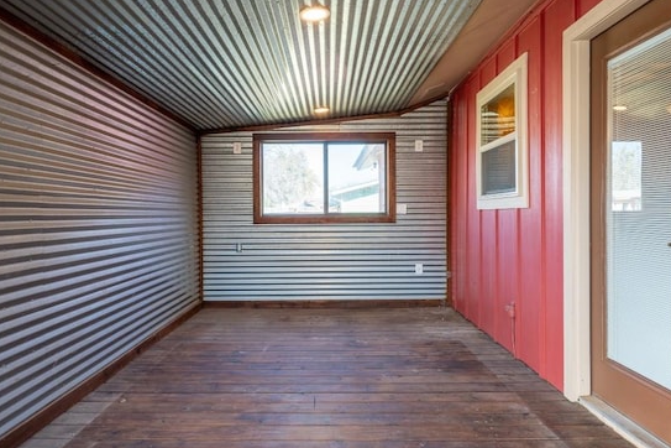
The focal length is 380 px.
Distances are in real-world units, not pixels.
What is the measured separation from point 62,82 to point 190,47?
809 mm

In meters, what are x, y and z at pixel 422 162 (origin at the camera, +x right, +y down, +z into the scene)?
(1.08, -0.77, 4.79)

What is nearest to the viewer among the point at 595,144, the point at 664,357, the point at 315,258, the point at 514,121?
the point at 664,357

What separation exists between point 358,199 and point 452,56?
2.14 meters

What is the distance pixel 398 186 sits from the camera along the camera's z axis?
4.78 metres

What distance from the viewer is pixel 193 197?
4650 millimetres

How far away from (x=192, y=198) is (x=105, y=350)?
7.26 feet

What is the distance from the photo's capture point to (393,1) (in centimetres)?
219

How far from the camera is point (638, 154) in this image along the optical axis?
201cm

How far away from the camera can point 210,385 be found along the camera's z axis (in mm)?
2668

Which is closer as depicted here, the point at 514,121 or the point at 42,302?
the point at 42,302

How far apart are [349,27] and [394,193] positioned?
8.43 ft

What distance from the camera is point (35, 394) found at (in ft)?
6.93

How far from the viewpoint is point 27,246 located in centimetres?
208

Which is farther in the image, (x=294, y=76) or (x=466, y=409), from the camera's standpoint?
(x=294, y=76)

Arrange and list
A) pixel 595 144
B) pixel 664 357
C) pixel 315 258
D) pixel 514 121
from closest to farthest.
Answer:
pixel 664 357 → pixel 595 144 → pixel 514 121 → pixel 315 258

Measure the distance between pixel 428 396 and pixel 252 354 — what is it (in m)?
1.51

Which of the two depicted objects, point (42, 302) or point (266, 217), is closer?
point (42, 302)

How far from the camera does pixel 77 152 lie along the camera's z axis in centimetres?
251

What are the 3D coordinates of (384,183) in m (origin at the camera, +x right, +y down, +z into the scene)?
(0.63, -0.51, 4.86)

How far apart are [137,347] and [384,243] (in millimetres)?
2904

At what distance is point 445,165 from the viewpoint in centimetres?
479

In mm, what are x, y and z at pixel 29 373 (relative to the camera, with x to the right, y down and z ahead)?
(-1672, 811, 2068)
